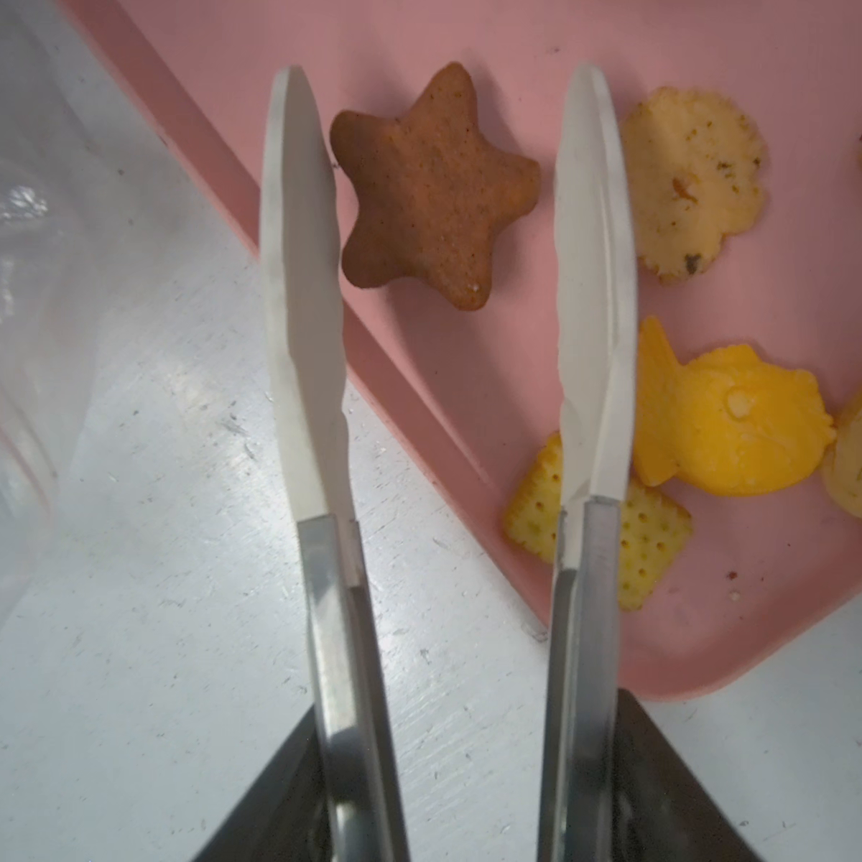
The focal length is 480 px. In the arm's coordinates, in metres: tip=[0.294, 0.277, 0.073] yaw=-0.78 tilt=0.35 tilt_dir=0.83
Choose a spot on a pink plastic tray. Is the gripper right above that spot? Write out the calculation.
Pink plastic tray: at (839, 289)
Where the gripper would land: (450, 596)
Gap right in the picture ~ 0.105 m
Gap up in the picture ~ 0.087 m
Picture right, in the arm's axes = (cos(yaw), sin(yaw)) = (cos(-0.78), sin(-0.78)) = (0.711, -0.703)
Picture up, in the arm's axes = (-sin(yaw), cos(yaw)) = (0.703, 0.711)
Move = gap right * picture right + gap up * picture up = 0.105 * (0.711, -0.703) + 0.087 * (0.703, 0.711) = (0.136, -0.012) m
New position = tip + move = (0.294, 0.277) + (0.136, -0.012) = (0.430, 0.265) m
Length of the move = sqrt(0.136**2 + (-0.012)**2) = 0.137 m
Lined up (within 0.02 m)? 0.137 >= 0.02, so no
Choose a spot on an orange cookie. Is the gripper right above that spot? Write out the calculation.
Orange cookie: at (441, 189)
Where the gripper would land: (450, 596)
Gap right in the picture ~ -0.004 m
Gap up in the picture ~ 0.108 m
Picture right, in the arm's axes = (cos(yaw), sin(yaw)) = (cos(-0.78), sin(-0.78)) = (0.711, -0.703)
Picture up, in the arm's axes = (-sin(yaw), cos(yaw)) = (0.703, 0.711)
Move = gap right * picture right + gap up * picture up = -0.004 * (0.711, -0.703) + 0.108 * (0.703, 0.711) = (0.073, 0.080) m
New position = tip + move = (0.294, 0.277) + (0.073, 0.080) = (0.367, 0.357) m
Length of the move = sqrt(0.073**2 + 0.080**2) = 0.108 m
Lined up (within 0.02 m)? 0.108 >= 0.02, so no
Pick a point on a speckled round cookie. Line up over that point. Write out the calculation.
Speckled round cookie: at (690, 141)
Where the gripper would land: (450, 596)
Gap right in the picture ~ 0.059 m
Gap up in the picture ~ 0.121 m
Picture right, in the arm's axes = (cos(yaw), sin(yaw)) = (cos(-0.78), sin(-0.78)) = (0.711, -0.703)
Picture up, in the arm's axes = (-sin(yaw), cos(yaw)) = (0.703, 0.711)
Move = gap right * picture right + gap up * picture up = 0.059 * (0.711, -0.703) + 0.121 * (0.703, 0.711) = (0.127, 0.045) m
New position = tip + move = (0.294, 0.277) + (0.127, 0.045) = (0.421, 0.322) m
Length of the move = sqrt(0.127**2 + 0.045**2) = 0.135 m
Lined up before moving (within 0.02 m)? 0.135 >= 0.02, so no
